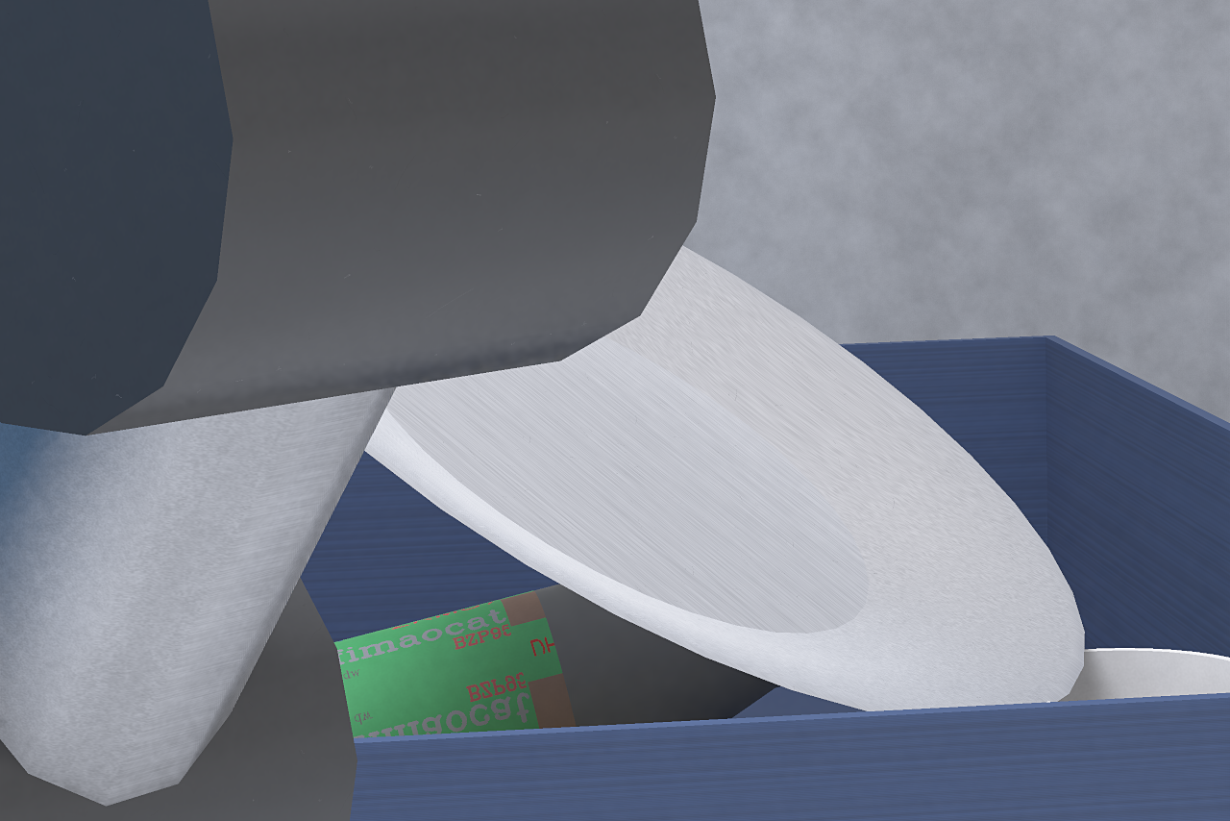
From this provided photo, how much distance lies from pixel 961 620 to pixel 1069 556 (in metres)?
0.379

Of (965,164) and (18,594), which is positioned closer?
(18,594)

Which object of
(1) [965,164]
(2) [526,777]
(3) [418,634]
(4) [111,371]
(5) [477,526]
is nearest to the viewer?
(4) [111,371]

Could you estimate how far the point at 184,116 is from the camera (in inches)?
15.81

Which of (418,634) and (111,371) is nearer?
(111,371)

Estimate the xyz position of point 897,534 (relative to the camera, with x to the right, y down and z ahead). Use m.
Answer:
(0.077, 0.034, 0.986)

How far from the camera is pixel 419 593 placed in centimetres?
132.6

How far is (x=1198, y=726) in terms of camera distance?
2.436ft

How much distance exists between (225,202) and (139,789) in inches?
4.62

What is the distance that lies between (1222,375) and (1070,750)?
132.64 inches

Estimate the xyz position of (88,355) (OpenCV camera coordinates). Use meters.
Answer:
(-0.061, -0.006, 0.419)

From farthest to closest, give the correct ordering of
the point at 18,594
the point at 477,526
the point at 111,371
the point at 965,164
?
the point at 965,164 > the point at 477,526 > the point at 18,594 > the point at 111,371

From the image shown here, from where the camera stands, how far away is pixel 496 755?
0.726m

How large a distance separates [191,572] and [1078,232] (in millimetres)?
3672

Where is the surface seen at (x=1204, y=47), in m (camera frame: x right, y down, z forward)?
(0.656, -0.404, 4.009)

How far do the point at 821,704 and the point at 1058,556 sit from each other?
0.122 meters

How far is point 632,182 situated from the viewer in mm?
446

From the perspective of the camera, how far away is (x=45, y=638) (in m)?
0.463

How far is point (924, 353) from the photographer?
52.56 inches

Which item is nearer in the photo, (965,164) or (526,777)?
(526,777)

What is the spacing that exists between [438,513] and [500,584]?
35mm

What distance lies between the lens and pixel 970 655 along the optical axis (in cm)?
92.3

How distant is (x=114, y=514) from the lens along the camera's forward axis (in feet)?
1.482
